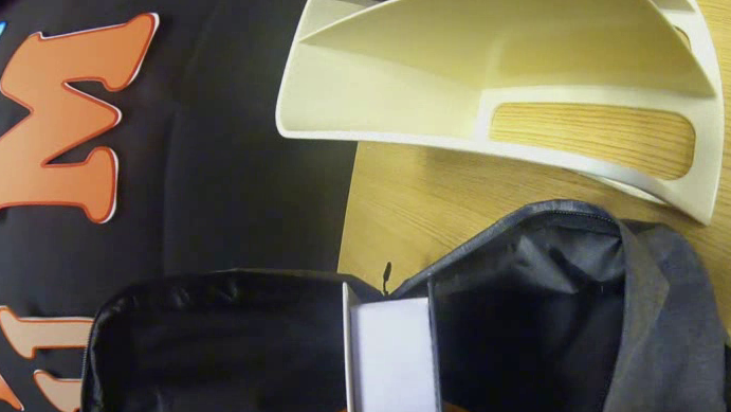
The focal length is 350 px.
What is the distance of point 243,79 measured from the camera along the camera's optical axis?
0.502m

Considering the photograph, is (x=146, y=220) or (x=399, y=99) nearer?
(x=399, y=99)

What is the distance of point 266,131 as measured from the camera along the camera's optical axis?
54.0 cm

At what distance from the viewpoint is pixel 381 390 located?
0.335 ft

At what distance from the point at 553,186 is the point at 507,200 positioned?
0.184 feet

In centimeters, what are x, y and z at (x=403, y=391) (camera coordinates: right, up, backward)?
(1.3, -7.2, -10.0)

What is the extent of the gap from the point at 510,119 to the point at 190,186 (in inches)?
18.37

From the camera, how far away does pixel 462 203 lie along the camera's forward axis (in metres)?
0.366

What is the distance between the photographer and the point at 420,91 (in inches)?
11.49

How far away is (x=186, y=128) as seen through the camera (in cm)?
47.8

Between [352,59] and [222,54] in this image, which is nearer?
[352,59]

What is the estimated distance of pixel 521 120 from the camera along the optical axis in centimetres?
27.4

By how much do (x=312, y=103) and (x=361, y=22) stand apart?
93mm

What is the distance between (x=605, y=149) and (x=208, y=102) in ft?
1.742

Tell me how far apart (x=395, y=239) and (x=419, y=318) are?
36.9cm

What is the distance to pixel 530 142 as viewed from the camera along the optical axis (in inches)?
10.35

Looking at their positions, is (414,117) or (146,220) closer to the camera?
(414,117)

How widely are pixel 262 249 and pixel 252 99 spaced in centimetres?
29.7

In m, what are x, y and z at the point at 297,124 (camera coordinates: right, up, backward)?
(-0.055, 0.077, -0.267)

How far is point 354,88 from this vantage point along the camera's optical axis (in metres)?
0.276

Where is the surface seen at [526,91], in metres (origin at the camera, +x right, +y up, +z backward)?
(0.140, 0.125, -0.267)
